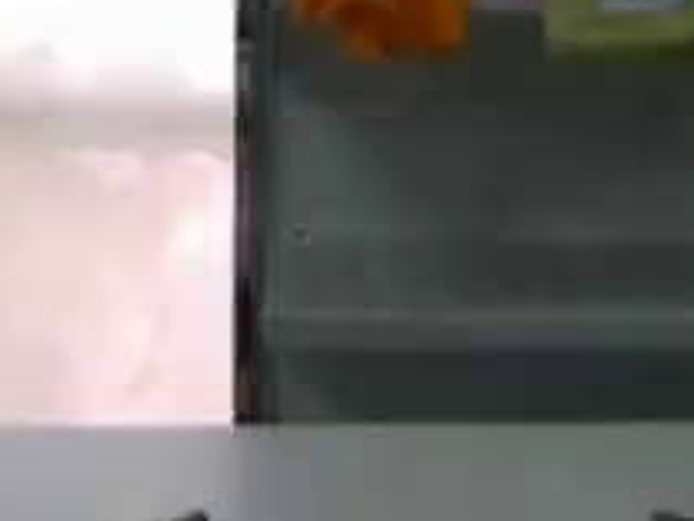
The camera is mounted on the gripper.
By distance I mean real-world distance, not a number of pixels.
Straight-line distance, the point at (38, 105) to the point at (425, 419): 2.5 feet.
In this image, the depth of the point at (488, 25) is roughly 3.9 feet.
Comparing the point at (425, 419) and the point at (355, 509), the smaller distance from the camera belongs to the point at (355, 509).
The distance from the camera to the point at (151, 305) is 5.8 feet.
